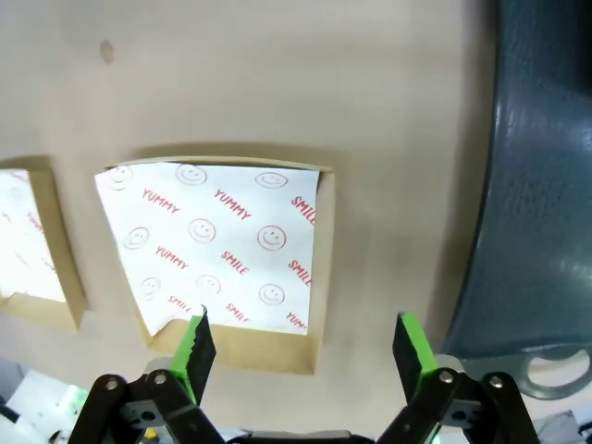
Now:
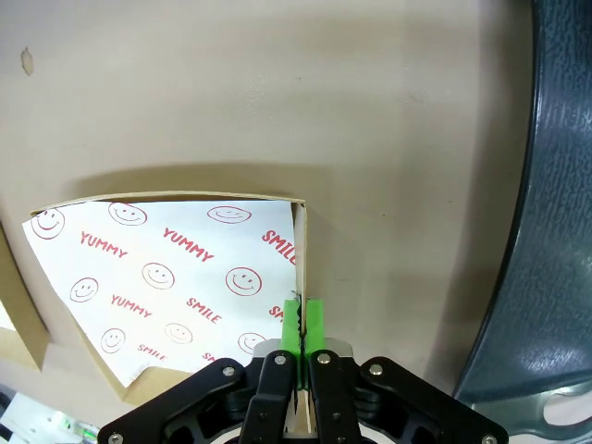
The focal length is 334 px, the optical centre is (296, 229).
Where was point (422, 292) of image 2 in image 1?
[418, 251]
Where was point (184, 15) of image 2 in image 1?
[250, 34]
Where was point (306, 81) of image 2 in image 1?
[338, 89]
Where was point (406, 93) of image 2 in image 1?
[407, 100]
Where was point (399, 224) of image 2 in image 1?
[400, 195]
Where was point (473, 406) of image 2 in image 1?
[463, 362]
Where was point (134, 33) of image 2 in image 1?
[209, 43]
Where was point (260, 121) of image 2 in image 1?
[303, 115]
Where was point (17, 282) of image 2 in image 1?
[64, 248]
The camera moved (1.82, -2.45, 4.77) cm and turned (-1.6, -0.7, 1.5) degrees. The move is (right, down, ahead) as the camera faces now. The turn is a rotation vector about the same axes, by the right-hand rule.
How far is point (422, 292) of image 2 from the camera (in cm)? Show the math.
Same point in image 1: (418, 251)
Lens distortion: too large to triangulate
Depth by eye ≈ 15.3 cm
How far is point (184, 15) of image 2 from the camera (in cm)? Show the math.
Same point in image 1: (250, 34)
Lens distortion: too large to triangulate
Depth by eye ≈ 10.7 cm
